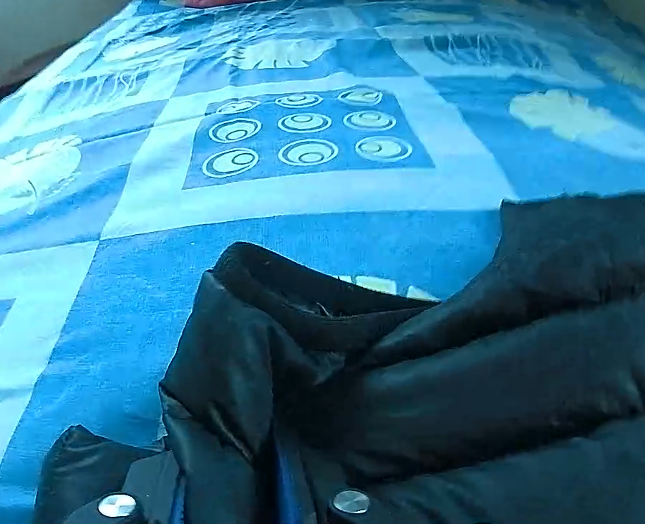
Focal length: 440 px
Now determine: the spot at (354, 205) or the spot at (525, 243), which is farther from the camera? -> the spot at (354, 205)
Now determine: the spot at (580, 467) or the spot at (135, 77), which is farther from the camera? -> the spot at (135, 77)
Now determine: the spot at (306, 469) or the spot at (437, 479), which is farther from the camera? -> the spot at (437, 479)
